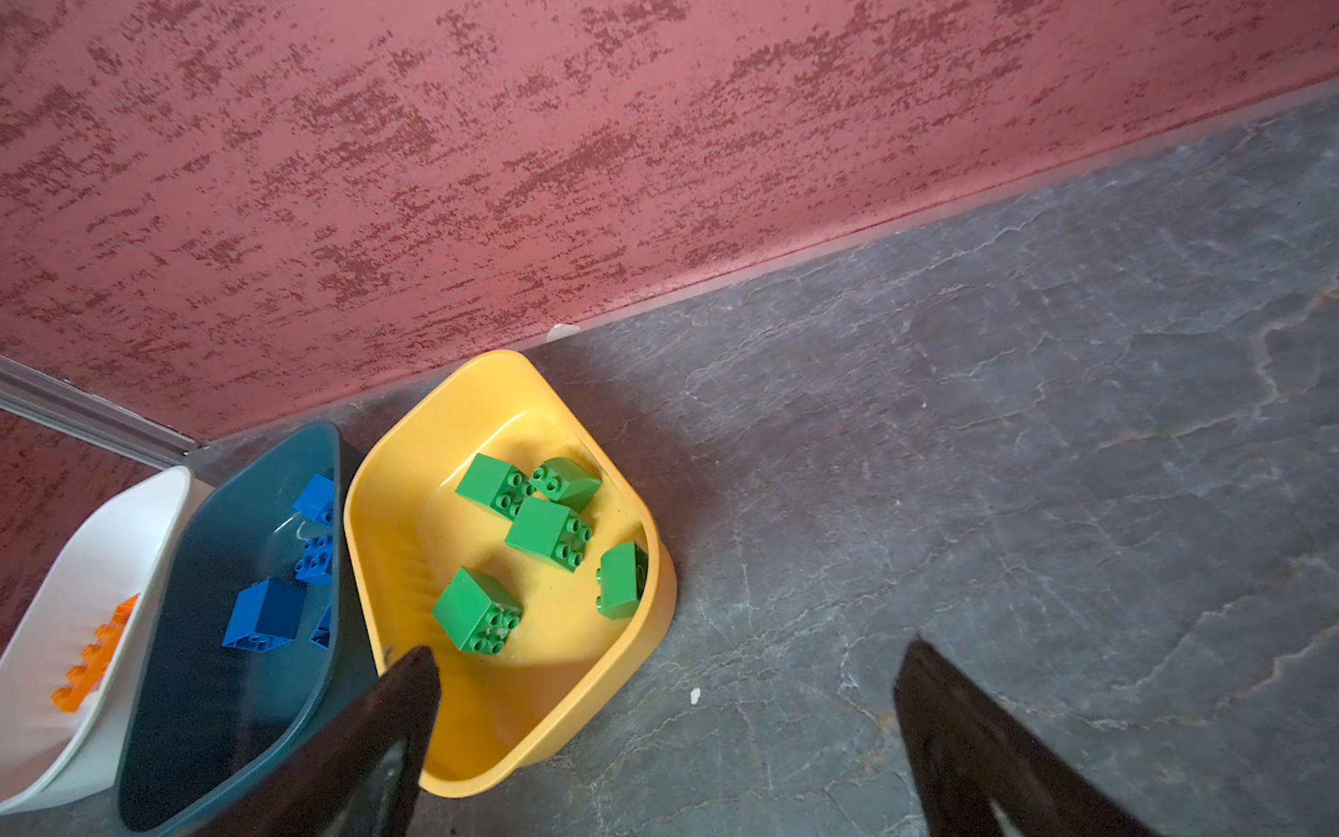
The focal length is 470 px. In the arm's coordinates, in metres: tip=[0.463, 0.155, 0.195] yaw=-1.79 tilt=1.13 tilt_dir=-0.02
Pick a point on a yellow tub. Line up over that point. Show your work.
Yellow tub: pixel (518, 699)
Spot straight below the gripper: (802, 727)
Offset right in the picture ≈ -0.164 m
Offset up in the picture ≈ 0.018 m
Picture right, in the arm's axes = (cos(yaw), sin(yaw)) = (cos(-1.79), sin(-1.79)) = (-0.217, -0.976)
Picture up, in the arm's axes = (-sin(yaw), cos(yaw)) = (0.976, -0.217)
Move = offset right * picture right + offset up * picture up = -0.164 * (-0.217, -0.976) + 0.018 * (0.976, -0.217) = (0.053, 0.156) m
New position = tip + move = (0.463, 0.155) + (0.053, 0.156) = (0.516, 0.311) m
Distance to move = sqrt(0.053^2 + 0.156^2) = 0.165 m
Already lined up (within 0.02 m)? 0.165 >= 0.02, so no
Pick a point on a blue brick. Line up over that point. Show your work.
Blue brick: pixel (267, 612)
Spot straight below the gripper: (802, 727)
Offset right in the picture ≈ -0.386 m
Offset up in the picture ≈ 0.080 m
Picture right, in the arm's axes = (cos(yaw), sin(yaw)) = (cos(-1.79), sin(-1.79)) = (-0.217, -0.976)
Picture up, in the arm's axes = (-sin(yaw), cos(yaw)) = (0.976, -0.217)
Move = offset right * picture right + offset up * picture up = -0.386 * (-0.217, -0.976) + 0.080 * (0.976, -0.217) = (0.162, 0.359) m
New position = tip + move = (0.463, 0.155) + (0.162, 0.359) = (0.625, 0.514) m
Distance to move = sqrt(0.162^2 + 0.359^2) = 0.394 m
Already lined up (within 0.02 m)? 0.394 >= 0.02, so no
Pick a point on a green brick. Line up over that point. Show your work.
Green brick: pixel (476, 612)
Spot straight below the gripper: (802, 727)
Offset right in the picture ≈ -0.178 m
Offset up in the picture ≈ 0.059 m
Picture right, in the arm's axes = (cos(yaw), sin(yaw)) = (cos(-1.79), sin(-1.79)) = (-0.217, -0.976)
Picture up, in the arm's axes = (-sin(yaw), cos(yaw)) = (0.976, -0.217)
Move = offset right * picture right + offset up * picture up = -0.178 * (-0.217, -0.976) + 0.059 * (0.976, -0.217) = (0.096, 0.161) m
New position = tip + move = (0.463, 0.155) + (0.096, 0.161) = (0.559, 0.316) m
Distance to move = sqrt(0.096^2 + 0.161^2) = 0.187 m
Already lined up (within 0.02 m)? 0.187 >= 0.02, so no
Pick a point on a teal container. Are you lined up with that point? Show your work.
Teal container: pixel (230, 707)
Spot straight below the gripper: (802, 727)
Offset right in the picture ≈ -0.409 m
Offset up in the picture ≈ 0.021 m
Picture right, in the arm's axes = (cos(yaw), sin(yaw)) = (cos(-1.79), sin(-1.79)) = (-0.217, -0.976)
Picture up, in the arm's axes = (-sin(yaw), cos(yaw)) = (0.976, -0.217)
Move = offset right * picture right + offset up * picture up = -0.409 * (-0.217, -0.976) + 0.021 * (0.976, -0.217) = (0.109, 0.395) m
New position = tip + move = (0.463, 0.155) + (0.109, 0.395) = (0.572, 0.550) m
Distance to move = sqrt(0.109^2 + 0.395^2) = 0.410 m
Lined up (within 0.02 m)? 0.410 >= 0.02, so no
